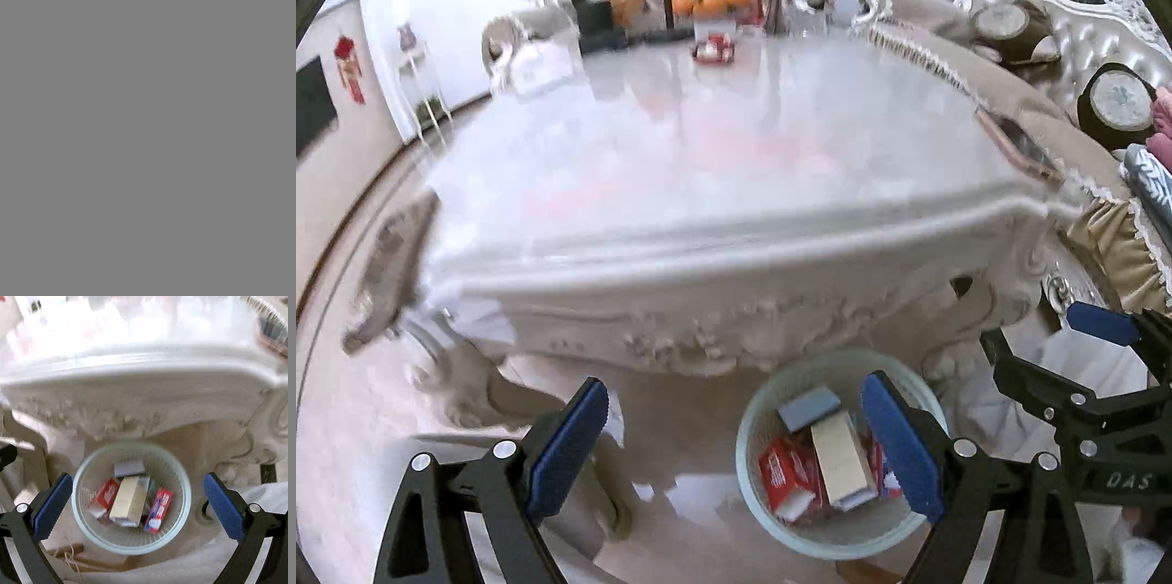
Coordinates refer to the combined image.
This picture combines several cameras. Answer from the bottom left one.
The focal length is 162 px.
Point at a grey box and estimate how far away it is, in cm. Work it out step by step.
Pixel: (128, 468)
Opposite edges: (114, 470), (144, 465)
Apparent size = sqrt((144 - 114)^2 + (470 - 465)^2) = 30 px
Real size ≈ 7.7 cm
Depth = focal length * real size / apparent size = 162 * 7.7 / 30 = 41.6 cm
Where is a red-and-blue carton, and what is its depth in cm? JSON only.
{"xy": [159, 507], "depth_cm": 33.4}
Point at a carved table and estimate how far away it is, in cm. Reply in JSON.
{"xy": [136, 381], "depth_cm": 15.0}
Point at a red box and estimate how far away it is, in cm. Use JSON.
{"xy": [106, 495], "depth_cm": 34.7}
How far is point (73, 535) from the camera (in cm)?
46.2
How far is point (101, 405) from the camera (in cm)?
23.1
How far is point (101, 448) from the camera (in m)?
0.361
